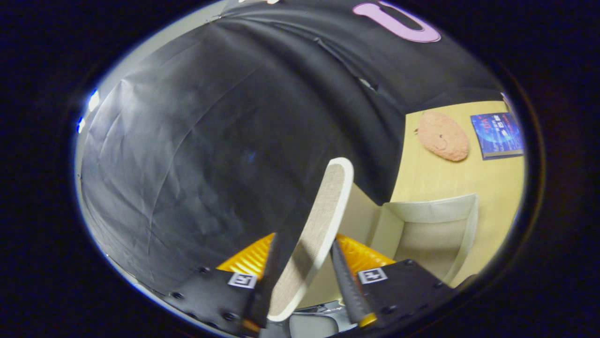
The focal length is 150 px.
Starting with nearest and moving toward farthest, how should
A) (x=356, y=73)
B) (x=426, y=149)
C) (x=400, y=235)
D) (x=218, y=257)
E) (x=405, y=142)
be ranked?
(x=400, y=235) < (x=218, y=257) < (x=426, y=149) < (x=405, y=142) < (x=356, y=73)

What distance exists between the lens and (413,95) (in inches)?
18.81

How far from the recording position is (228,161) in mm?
357

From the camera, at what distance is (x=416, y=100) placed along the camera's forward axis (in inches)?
19.23

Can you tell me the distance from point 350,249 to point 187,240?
45.3cm

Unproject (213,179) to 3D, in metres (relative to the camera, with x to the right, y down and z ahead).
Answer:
(-0.229, 0.012, 0.342)

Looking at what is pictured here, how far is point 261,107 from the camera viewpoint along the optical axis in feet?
1.252

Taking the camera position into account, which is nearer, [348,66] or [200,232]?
[200,232]

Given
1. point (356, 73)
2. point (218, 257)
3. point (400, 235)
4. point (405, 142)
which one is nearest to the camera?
point (400, 235)

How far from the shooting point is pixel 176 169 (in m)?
0.296

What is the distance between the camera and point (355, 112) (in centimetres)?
54.9

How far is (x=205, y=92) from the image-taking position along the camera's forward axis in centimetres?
30.2

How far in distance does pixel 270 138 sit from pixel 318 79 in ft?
1.103

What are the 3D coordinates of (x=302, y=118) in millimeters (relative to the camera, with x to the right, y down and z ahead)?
(-7, -196, 439)

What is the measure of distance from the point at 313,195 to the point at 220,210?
28.4cm

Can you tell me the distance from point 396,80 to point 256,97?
0.609m

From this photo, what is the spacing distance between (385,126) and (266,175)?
590mm

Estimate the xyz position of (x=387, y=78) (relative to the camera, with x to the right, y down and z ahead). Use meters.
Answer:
(0.378, -0.504, 0.483)

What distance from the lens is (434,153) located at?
352 millimetres

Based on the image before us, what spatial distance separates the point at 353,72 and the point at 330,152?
0.470 meters

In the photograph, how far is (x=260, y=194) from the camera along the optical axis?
405mm

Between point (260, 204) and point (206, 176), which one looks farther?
point (260, 204)

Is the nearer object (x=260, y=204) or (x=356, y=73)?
(x=260, y=204)
